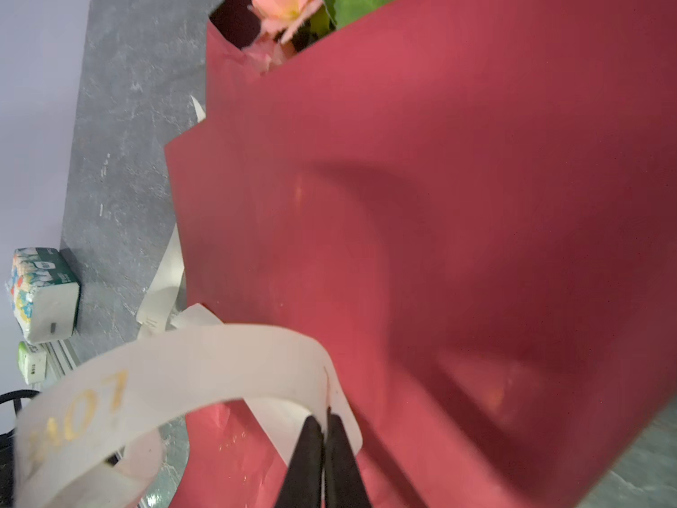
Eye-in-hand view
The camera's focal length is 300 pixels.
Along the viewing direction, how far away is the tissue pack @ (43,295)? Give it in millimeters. 428 millimeters
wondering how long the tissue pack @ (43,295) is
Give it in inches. 6.1 inches
